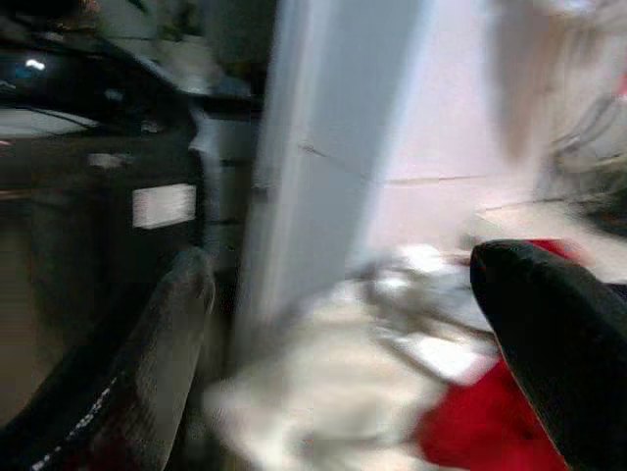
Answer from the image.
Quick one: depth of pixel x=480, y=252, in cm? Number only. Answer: 9.8
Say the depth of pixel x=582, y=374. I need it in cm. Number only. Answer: 6.5
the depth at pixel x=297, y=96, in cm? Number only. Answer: 44.7
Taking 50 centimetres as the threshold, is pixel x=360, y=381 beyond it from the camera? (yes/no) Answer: no
